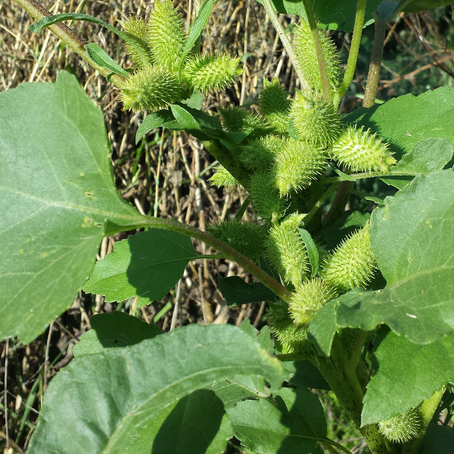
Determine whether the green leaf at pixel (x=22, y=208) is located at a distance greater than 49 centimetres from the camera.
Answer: No
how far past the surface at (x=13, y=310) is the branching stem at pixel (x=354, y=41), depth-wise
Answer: The gap is 5.9 centimetres.
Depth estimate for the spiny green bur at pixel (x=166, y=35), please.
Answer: Somewhere near 36.7 centimetres.
